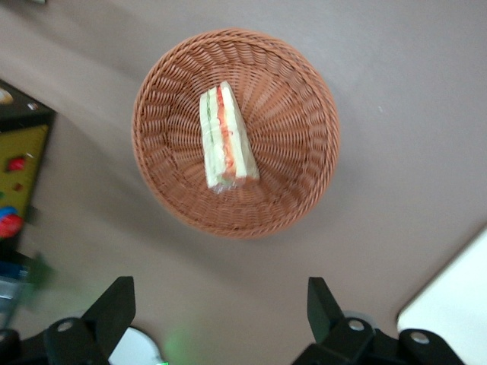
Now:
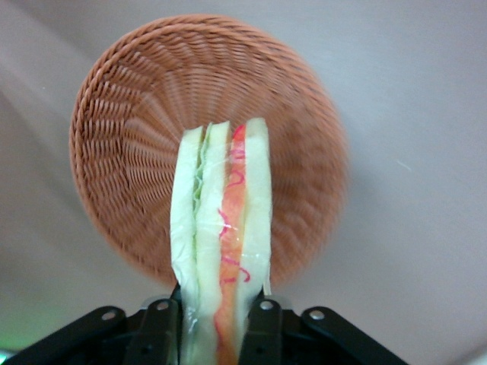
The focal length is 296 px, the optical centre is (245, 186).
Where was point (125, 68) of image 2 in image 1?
[165, 78]
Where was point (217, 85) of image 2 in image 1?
[233, 78]
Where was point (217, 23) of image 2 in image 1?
[228, 34]
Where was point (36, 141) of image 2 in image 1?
[99, 150]
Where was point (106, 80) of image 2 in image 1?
[154, 90]
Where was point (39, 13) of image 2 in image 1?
[91, 53]
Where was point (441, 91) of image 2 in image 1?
[395, 49]
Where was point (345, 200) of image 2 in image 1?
[342, 144]
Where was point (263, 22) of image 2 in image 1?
[257, 25]
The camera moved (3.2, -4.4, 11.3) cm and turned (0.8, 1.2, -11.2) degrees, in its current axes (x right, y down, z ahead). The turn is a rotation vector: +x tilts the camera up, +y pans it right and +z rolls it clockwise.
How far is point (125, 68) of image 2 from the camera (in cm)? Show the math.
In image 1: (165, 78)
Lens distortion: small
With the camera's turn undone = (165, 78) rotated by (-0.8, -1.2, 11.2) degrees = (181, 68)
Disparity in x = 181 - 125 = 56 px
Pixels from centre = 181 - 245 = -64 px
Depth = (focal length * move right - pixels from centre * move ahead) / disparity = (296 * 3.2 - (-64) * 11.3) / 56 = (947.2 - (-723.2)) / 56 = 1670.4 / 56 = 29.8 cm
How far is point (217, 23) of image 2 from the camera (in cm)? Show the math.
In image 1: (228, 34)
Lens distortion: small
With the camera's turn undone = (228, 34) rotated by (-0.8, -1.2, 11.2) degrees = (251, 38)
Disparity in x = 251 - 217 = 34 px
Pixels from centre = 251 - 245 = 6 px
Depth = (focal length * move right - pixels from centre * move ahead) / disparity = (296 * 3.2 - 6 * 11.3) / 34 = (947.2 - 67.8) / 34 = 879.4 / 34 = 25.9 cm
